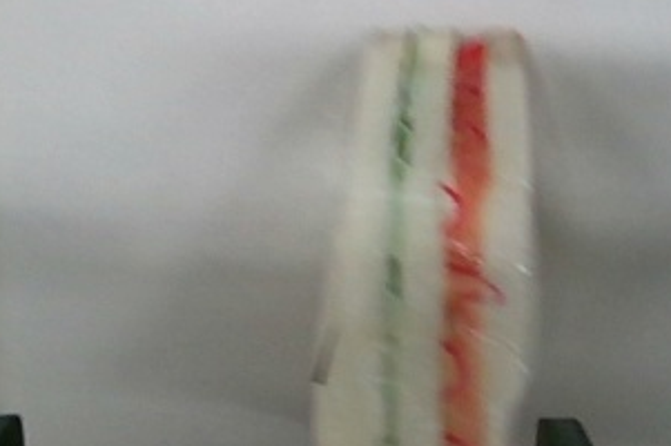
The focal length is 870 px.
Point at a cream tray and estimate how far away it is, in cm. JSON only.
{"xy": [123, 52], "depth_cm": 27.9}
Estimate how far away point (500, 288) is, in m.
0.221
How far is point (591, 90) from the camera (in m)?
0.272
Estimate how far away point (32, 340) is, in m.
0.314
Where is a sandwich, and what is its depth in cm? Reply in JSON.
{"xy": [435, 275], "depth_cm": 22.1}
